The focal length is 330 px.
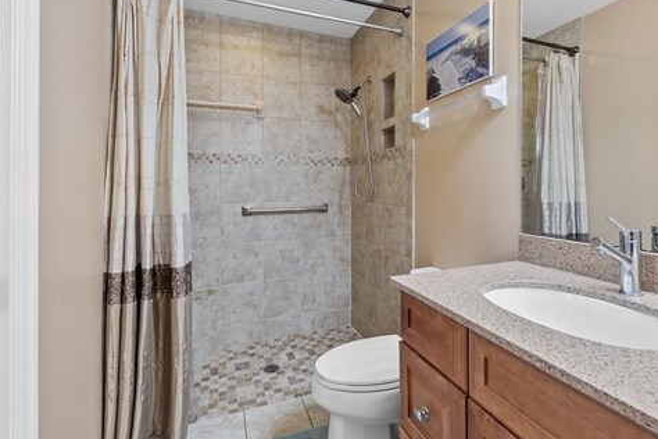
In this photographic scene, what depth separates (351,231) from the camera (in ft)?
9.08

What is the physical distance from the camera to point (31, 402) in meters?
0.86

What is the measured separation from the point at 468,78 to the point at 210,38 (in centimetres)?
184

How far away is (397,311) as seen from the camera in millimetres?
2022

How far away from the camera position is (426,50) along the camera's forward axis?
168 cm

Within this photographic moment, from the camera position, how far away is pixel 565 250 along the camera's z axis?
1.03m

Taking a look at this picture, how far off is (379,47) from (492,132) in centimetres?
122

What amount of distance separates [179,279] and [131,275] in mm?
184

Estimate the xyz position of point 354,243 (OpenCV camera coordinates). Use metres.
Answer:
(0.22, 0.19, 2.72)

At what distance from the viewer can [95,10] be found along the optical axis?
4.09 ft

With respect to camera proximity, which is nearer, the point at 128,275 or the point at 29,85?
the point at 29,85

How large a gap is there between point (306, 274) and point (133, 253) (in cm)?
143

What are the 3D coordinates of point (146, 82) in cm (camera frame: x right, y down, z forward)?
(-78, -59, 147)

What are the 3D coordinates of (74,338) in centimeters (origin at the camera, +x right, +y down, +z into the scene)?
(-79, 37, 114)

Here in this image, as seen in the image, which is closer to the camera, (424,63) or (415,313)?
(415,313)

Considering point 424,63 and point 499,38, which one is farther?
point 424,63

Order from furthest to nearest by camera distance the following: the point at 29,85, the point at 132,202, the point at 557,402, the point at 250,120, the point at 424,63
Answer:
the point at 250,120, the point at 424,63, the point at 132,202, the point at 29,85, the point at 557,402

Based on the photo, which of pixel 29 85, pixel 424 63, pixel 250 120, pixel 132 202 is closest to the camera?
pixel 29 85

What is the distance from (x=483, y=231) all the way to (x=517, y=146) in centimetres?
38

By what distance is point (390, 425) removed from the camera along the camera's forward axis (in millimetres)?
1425

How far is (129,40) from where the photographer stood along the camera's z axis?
4.77 feet

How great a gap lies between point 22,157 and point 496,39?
5.04 feet

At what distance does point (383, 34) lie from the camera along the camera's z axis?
2.11 metres
